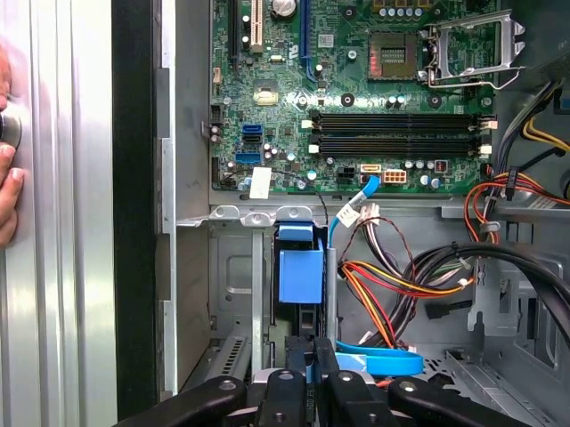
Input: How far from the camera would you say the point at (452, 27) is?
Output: 299 mm, roughly.
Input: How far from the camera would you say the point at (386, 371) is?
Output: 168 mm, roughly.
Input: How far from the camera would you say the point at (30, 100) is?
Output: 340 mm, roughly.
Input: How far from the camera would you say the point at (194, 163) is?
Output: 282 mm, roughly.
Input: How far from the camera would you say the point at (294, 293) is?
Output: 175 mm, roughly.
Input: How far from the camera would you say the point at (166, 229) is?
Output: 167 mm, roughly.
